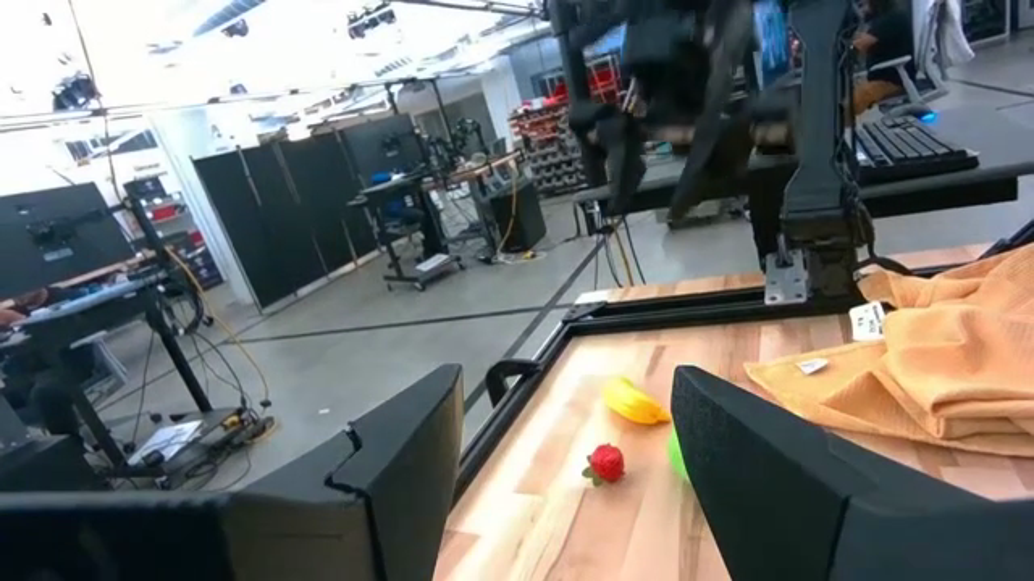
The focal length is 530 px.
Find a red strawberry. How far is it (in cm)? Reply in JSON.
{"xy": [605, 470], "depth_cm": 49.2}
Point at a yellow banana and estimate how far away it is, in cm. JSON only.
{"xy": [626, 401], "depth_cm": 57.3}
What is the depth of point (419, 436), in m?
0.075
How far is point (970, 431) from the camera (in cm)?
43.9
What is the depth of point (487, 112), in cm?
557.4
